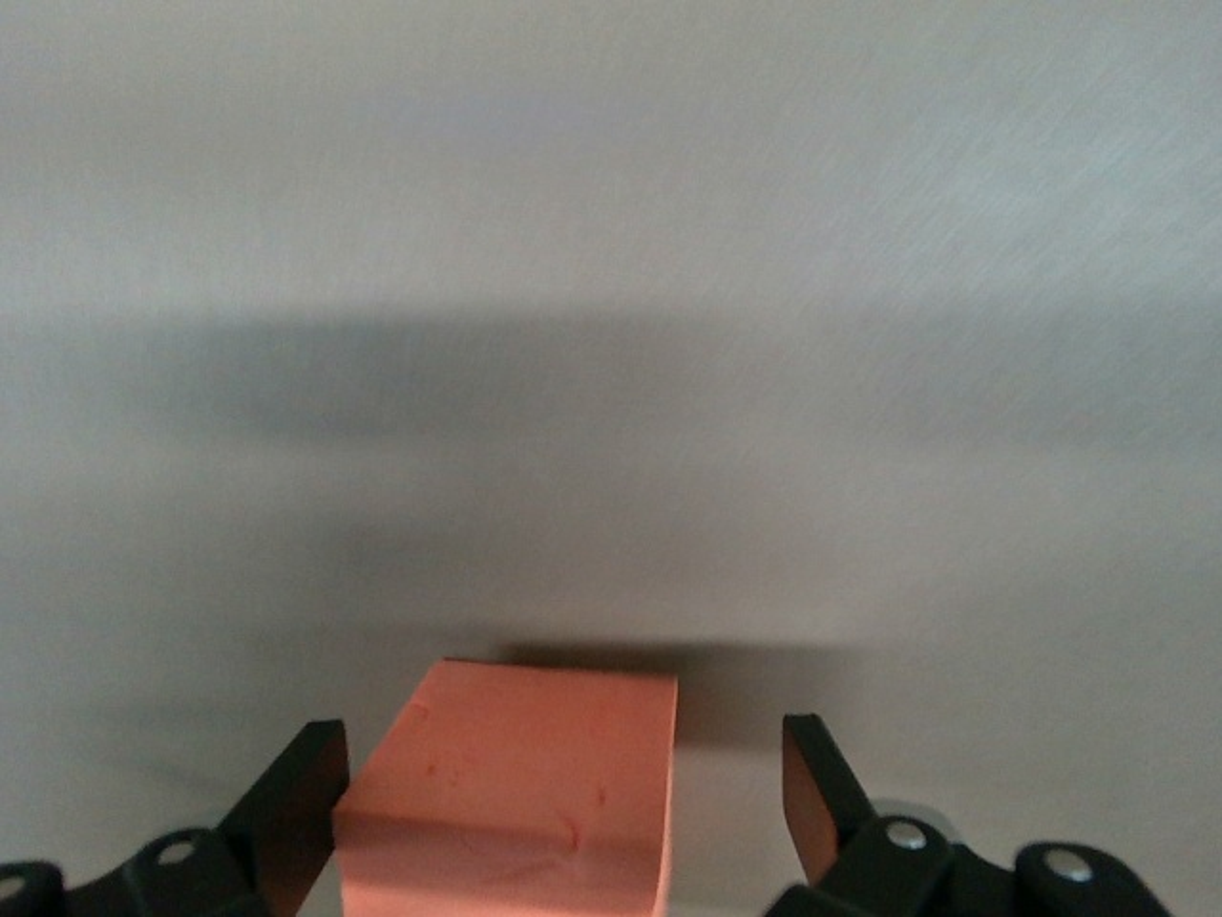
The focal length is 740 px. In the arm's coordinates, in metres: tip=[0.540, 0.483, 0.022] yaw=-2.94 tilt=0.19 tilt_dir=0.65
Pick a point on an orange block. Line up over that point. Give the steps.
Orange block: at (510, 793)
Spot straight below the gripper: (567, 730)
Offset right in the picture ≈ -0.004 m
Offset up in the picture ≈ 0.006 m (as if seen from straight overhead; perspective puts the point's pixel below the landing spot)
Picture right, in the arm's axes = (cos(yaw), sin(yaw)) = (cos(-2.94), sin(-2.94)) = (-0.980, -0.200)
Picture up, in the arm's axes = (-sin(yaw), cos(yaw)) = (0.200, -0.980)
Move = offset right * picture right + offset up * picture up = -0.004 * (-0.980, -0.200) + 0.006 * (0.200, -0.980) = (0.005, -0.005) m
New position = tip + move = (0.540, 0.483) + (0.005, -0.005) = (0.545, 0.478) m
Distance to move = sqrt(0.005^2 + (-0.005)^2) = 0.007 m
Already lined up (within 0.02 m)? 0.007 < 0.02, so yes
